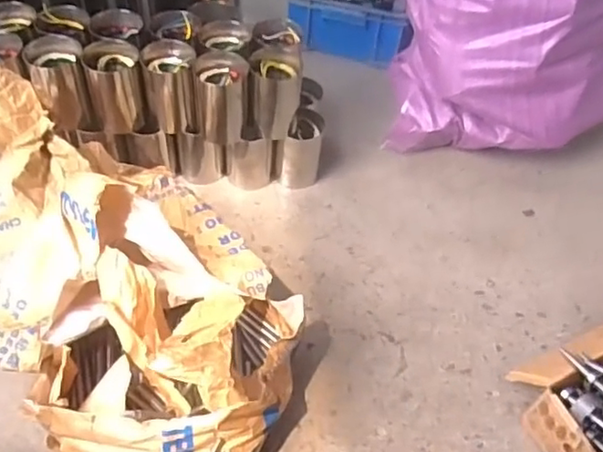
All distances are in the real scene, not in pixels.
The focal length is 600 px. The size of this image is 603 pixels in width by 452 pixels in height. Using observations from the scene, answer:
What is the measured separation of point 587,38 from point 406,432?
762 millimetres

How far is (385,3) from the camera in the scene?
133.3 cm

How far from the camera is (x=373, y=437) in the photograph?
876mm

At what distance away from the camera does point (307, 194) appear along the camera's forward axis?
1.172 meters

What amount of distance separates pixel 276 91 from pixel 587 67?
580mm

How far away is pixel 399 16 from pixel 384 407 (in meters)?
0.858

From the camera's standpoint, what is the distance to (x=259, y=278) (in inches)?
33.10

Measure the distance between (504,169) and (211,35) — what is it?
0.633 meters

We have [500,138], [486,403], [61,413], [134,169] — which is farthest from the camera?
[500,138]

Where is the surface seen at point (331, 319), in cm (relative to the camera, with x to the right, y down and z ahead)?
(5.0, 15.5, 100.1)

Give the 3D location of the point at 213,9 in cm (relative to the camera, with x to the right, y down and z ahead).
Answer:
(-18.6, -45.9, 128.0)

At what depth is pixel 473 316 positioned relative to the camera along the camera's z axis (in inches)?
40.16

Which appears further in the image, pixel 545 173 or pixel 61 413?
pixel 545 173

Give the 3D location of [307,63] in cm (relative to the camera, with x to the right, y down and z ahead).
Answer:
(1.5, -38.0, 141.2)

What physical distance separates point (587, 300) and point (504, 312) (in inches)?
6.18

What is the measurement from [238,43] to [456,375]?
67.2cm

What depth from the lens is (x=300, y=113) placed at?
3.620 ft

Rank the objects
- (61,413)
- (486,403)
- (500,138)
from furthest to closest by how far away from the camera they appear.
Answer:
(500,138) > (486,403) > (61,413)

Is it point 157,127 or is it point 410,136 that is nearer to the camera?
point 157,127

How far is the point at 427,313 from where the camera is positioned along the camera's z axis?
3.355 ft

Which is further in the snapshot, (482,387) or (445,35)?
(445,35)

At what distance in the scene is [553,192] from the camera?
1.194 meters

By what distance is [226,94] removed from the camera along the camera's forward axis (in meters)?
1.002
